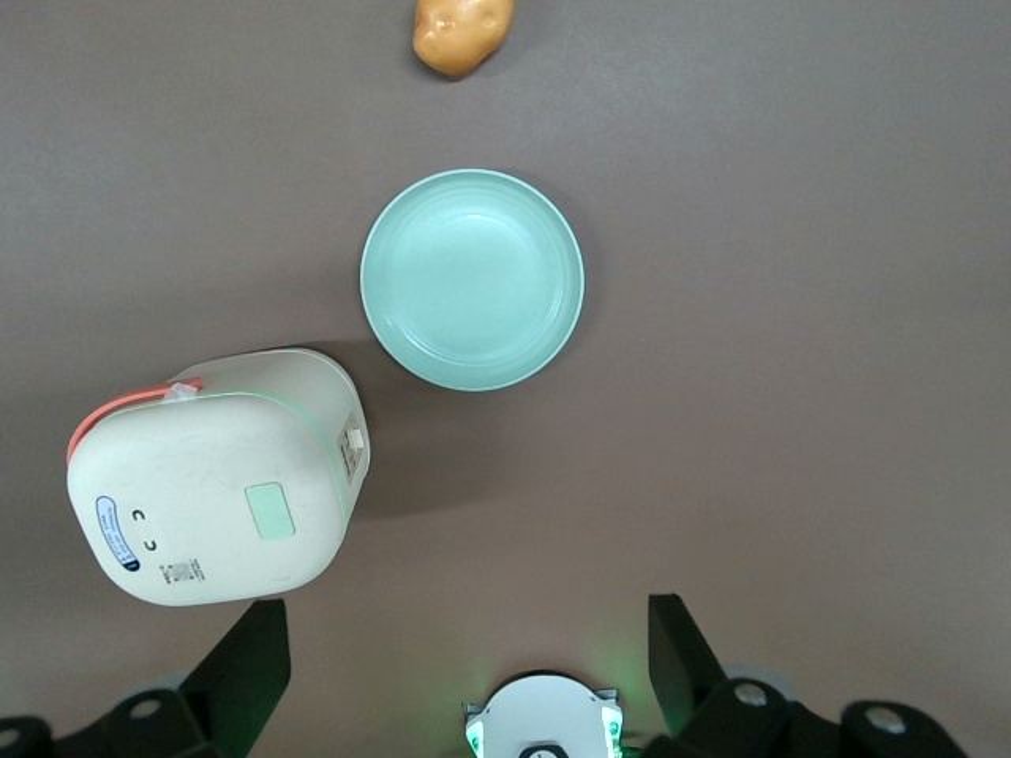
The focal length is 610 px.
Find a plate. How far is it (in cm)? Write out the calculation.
Pixel: (471, 261)
Opposite edges: (392, 200), (550, 358)
Apparent size = sqrt((550 - 392)^2 + (358 - 200)^2) = 223 px
True size ≈ 19.9 cm
Distance = focal length * true size / apparent size = 610 * 19.9 / 223 = 54.4 cm
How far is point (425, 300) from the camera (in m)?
0.56
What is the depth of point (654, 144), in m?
0.53
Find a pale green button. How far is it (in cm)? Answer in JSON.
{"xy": [264, 498], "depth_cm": 43.0}
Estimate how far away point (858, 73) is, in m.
0.52
